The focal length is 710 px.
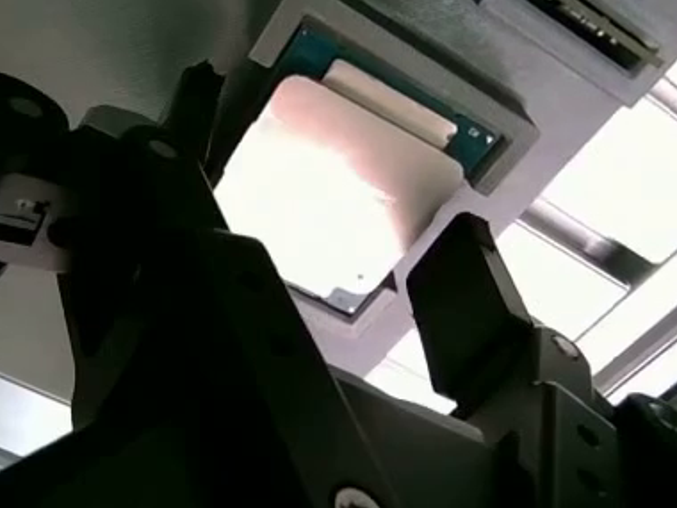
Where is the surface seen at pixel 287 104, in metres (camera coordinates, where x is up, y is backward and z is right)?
(0.029, -0.133, -0.010)

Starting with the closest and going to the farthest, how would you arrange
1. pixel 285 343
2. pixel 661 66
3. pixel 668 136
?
1. pixel 285 343
2. pixel 661 66
3. pixel 668 136

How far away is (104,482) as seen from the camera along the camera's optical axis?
0.065 m

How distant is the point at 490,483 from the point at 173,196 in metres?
0.057

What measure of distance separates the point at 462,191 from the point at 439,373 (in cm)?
4.7

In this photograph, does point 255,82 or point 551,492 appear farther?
point 255,82

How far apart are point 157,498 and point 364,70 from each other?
0.093m

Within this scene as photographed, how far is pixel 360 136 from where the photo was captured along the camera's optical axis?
0.138 m

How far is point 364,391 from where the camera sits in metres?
0.093

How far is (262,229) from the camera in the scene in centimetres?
14.9

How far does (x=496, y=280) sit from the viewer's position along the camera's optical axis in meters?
0.134

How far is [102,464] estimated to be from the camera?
66mm

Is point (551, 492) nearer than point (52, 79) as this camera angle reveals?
Yes

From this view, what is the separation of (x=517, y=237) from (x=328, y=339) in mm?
54

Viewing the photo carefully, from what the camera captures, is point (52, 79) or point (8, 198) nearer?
point (8, 198)

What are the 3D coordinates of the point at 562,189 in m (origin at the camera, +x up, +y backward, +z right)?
(0.015, -0.172, 0.052)

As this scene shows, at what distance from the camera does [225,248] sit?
3.62 inches

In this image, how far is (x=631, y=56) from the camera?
123mm

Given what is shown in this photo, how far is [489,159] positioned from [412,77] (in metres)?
0.024

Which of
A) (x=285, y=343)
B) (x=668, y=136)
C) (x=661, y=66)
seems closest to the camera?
(x=285, y=343)

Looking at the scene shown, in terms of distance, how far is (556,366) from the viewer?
119 mm

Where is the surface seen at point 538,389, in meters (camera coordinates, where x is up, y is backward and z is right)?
(-0.020, -0.107, 0.029)

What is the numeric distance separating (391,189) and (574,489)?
0.073 m
